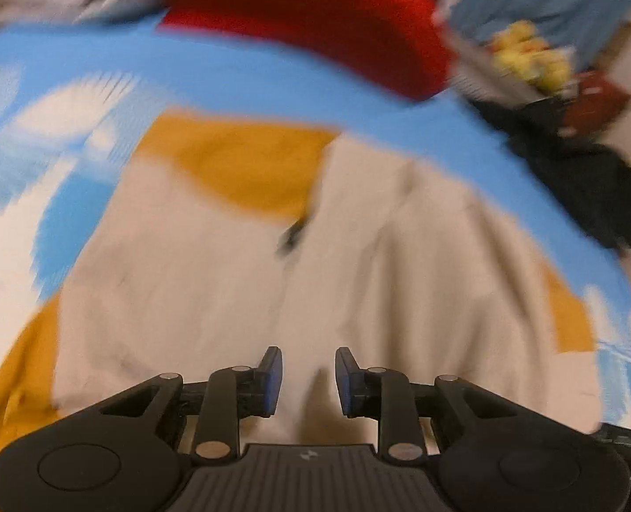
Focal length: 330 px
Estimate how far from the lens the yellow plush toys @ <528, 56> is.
It's roughly 93 cm from the lens.

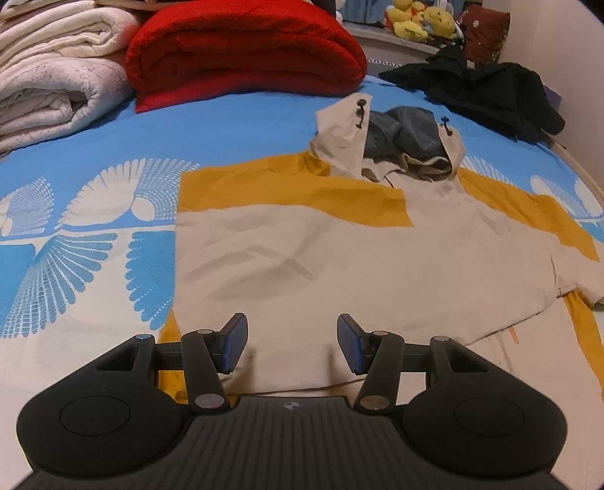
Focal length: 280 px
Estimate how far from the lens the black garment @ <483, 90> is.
It's roughly 68 cm from the lens.

